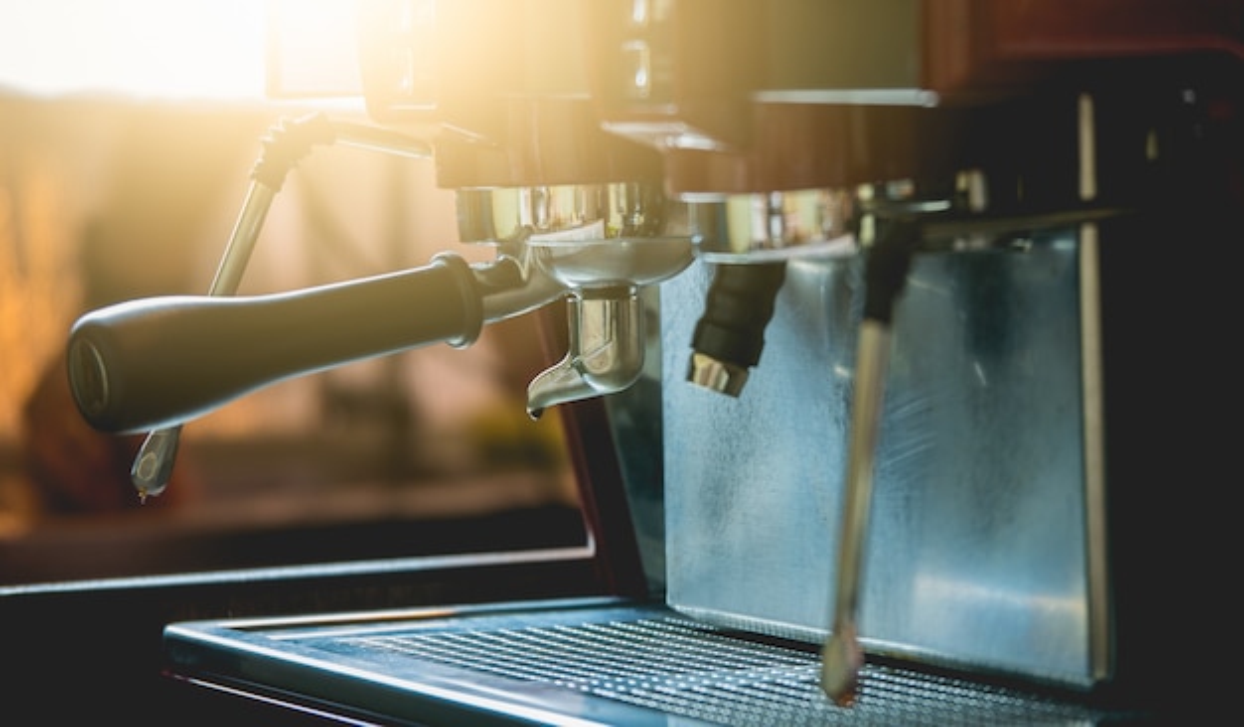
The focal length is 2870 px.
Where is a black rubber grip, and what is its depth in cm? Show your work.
Position in the image: (255, 340)
Edges: (72, 380), (477, 292)
Span in the image = √((477 - 72)² + (380 - 292)²) = 414 px
Real span ≈ 12.5 cm
Depth = focal length × real span / span in the image = 2870 × 12.5 / 414 = 86.7 cm
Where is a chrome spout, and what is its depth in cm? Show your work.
Position in the image: (595, 350)
Edges: (537, 418), (636, 294)
Span in the image = √((636 - 537)² + (418 - 294)²) = 159 px
Real span ≈ 5.3 cm
Depth = focal length × real span / span in the image = 2870 × 5.3 / 159 = 95.7 cm
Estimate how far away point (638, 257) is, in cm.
94.1
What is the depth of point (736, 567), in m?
1.043
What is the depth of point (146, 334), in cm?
84.5
